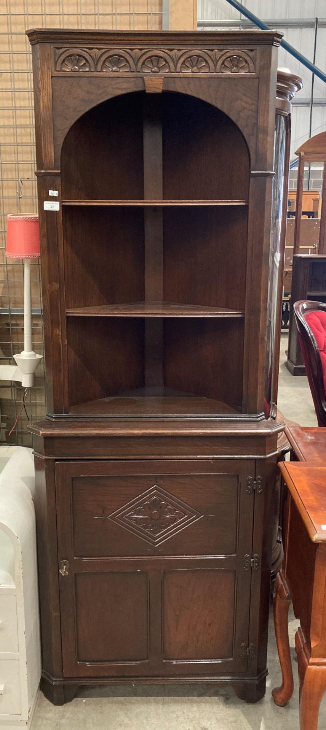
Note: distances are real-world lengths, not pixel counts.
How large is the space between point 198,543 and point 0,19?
2042mm

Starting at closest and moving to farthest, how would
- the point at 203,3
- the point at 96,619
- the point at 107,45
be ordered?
1. the point at 107,45
2. the point at 96,619
3. the point at 203,3

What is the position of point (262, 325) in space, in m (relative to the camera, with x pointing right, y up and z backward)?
(0.30, 0.12, -1.74)

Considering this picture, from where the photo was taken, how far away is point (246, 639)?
185 centimetres

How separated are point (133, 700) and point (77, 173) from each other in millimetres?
1747

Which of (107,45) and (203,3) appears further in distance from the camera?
(203,3)

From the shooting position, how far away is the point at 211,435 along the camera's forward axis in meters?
1.72

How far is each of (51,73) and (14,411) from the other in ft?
4.73

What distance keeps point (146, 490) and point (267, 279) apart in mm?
744

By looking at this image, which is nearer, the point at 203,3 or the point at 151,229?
the point at 151,229

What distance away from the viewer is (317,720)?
144 centimetres

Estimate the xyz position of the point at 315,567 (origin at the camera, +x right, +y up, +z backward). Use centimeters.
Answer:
(36, -48, -135)

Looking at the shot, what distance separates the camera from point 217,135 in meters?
1.86

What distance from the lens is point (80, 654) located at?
73.1 inches

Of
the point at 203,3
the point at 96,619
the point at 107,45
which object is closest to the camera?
the point at 107,45

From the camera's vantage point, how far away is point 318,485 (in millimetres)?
1515

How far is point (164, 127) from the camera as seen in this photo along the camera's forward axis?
1.99m

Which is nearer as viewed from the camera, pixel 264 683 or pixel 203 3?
pixel 264 683

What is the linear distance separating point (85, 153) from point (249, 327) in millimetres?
778

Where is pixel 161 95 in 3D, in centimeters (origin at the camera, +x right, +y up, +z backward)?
(-1, 91, -194)

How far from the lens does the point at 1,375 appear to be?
2434 mm

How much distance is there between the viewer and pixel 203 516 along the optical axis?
1.79 metres

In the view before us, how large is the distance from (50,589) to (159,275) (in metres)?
1.14
